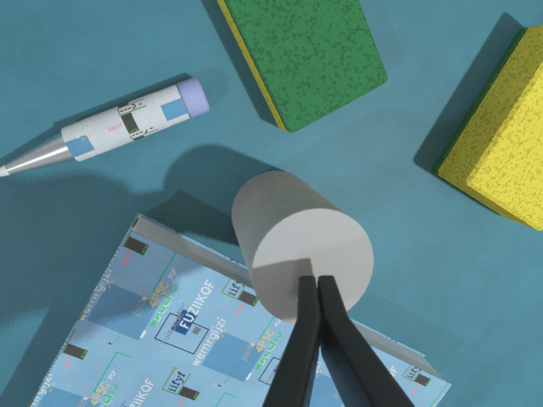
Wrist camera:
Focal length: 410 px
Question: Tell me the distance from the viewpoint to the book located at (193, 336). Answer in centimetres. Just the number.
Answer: 21.7

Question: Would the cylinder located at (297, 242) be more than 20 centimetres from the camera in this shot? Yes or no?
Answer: no

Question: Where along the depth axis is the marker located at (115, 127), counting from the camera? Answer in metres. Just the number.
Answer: 0.195

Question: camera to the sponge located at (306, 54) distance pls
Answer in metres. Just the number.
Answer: 0.197

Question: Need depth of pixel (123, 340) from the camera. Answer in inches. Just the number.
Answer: 8.3

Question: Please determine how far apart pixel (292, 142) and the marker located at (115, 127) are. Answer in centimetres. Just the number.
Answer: 9.5

